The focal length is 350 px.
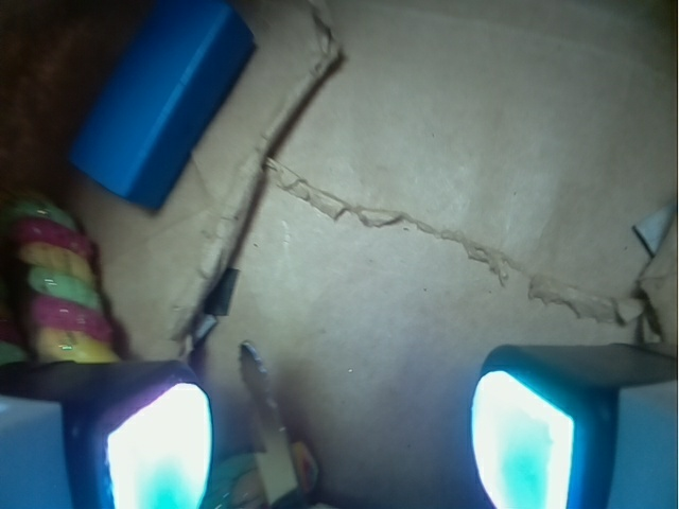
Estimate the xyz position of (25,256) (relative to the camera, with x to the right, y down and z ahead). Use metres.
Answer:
(-0.090, -0.001, 0.100)

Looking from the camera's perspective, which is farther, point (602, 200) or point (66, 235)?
point (66, 235)

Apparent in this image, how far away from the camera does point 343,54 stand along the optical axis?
102 millimetres

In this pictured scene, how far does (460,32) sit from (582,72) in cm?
3.5

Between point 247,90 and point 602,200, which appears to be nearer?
point 602,200

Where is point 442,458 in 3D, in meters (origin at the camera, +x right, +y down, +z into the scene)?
(0.030, 0.051, 0.086)

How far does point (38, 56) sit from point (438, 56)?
140 mm

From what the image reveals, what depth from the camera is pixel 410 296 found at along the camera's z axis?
0.303 ft

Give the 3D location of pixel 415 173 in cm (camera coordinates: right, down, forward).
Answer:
(2.5, -2.3, 9.5)

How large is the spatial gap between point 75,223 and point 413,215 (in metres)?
0.111

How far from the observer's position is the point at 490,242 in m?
0.089

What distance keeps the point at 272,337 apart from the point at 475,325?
0.054m

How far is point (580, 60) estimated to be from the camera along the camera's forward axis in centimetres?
8.7

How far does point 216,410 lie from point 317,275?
0.049 m

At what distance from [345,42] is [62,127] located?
0.346 ft

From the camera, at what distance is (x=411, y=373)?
0.091 meters

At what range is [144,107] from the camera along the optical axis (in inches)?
3.78

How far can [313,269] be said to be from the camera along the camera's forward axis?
0.098m

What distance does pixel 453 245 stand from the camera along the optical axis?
91mm

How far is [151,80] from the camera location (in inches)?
3.81
